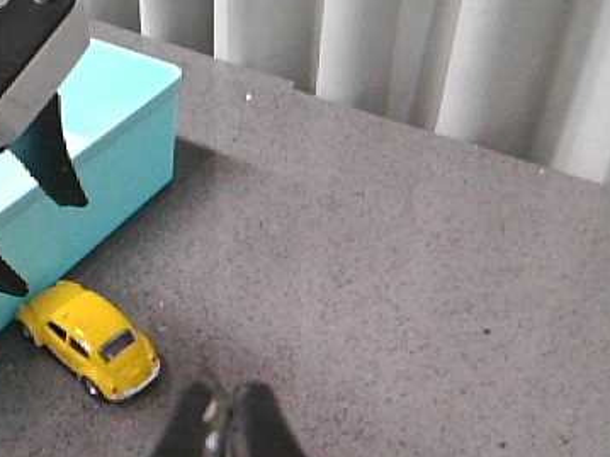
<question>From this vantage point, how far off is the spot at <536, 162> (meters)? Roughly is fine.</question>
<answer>0.77 meters</answer>
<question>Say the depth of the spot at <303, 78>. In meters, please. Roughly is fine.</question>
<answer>0.83 meters</answer>
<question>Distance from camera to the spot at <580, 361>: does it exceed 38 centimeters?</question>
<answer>Yes</answer>
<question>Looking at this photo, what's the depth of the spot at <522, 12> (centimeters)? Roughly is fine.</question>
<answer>67 centimeters</answer>
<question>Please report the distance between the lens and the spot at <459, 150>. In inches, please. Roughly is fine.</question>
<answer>29 inches</answer>
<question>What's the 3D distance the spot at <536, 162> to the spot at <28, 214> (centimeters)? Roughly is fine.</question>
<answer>46 centimeters</answer>
